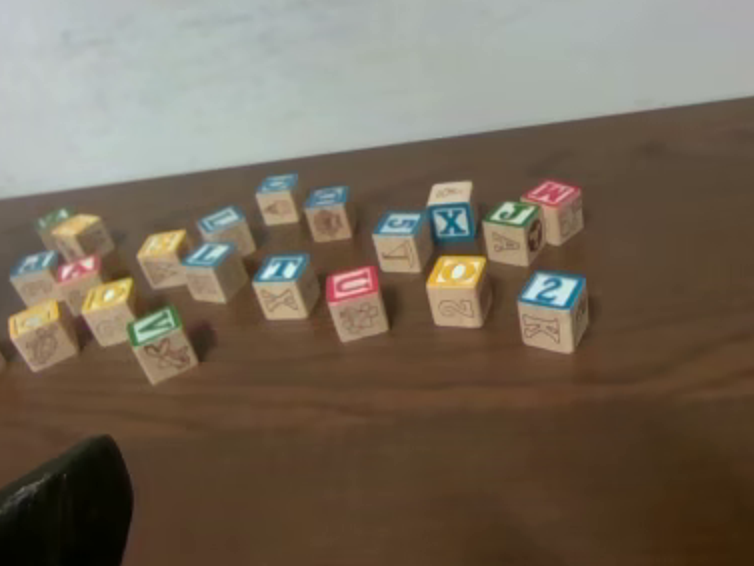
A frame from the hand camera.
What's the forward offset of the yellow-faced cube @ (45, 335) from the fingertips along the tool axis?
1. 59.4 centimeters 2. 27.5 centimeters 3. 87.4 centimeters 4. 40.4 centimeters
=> 2. 27.5 centimeters
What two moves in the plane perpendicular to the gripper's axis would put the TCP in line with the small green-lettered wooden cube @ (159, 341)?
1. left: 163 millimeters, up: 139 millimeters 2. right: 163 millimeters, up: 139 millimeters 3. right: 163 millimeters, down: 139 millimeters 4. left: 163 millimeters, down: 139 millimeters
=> 4. left: 163 millimeters, down: 139 millimeters
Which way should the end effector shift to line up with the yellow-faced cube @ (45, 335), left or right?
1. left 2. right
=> 1. left
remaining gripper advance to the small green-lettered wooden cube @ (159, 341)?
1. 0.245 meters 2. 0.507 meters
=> 1. 0.245 meters
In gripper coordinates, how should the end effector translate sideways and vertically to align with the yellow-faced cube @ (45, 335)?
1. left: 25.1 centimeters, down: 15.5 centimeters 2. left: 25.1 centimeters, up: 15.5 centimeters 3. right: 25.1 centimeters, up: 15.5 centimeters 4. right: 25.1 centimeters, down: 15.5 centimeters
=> 1. left: 25.1 centimeters, down: 15.5 centimeters
